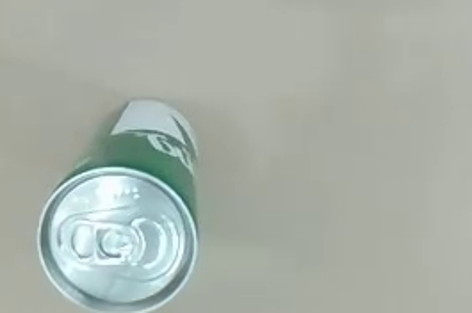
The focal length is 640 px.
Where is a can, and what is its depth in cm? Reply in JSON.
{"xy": [120, 237], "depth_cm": 20.4}
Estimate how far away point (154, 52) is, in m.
0.306
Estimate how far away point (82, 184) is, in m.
0.200
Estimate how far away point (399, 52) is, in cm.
29.7
